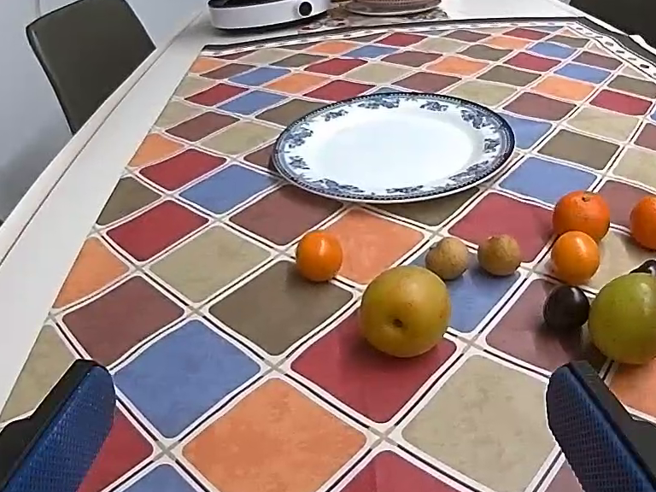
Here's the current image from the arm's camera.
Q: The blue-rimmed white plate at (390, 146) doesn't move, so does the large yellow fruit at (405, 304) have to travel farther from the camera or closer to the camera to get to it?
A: farther
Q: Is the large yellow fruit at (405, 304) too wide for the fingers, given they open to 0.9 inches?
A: yes
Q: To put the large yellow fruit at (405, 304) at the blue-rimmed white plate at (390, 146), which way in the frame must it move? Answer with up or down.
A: up
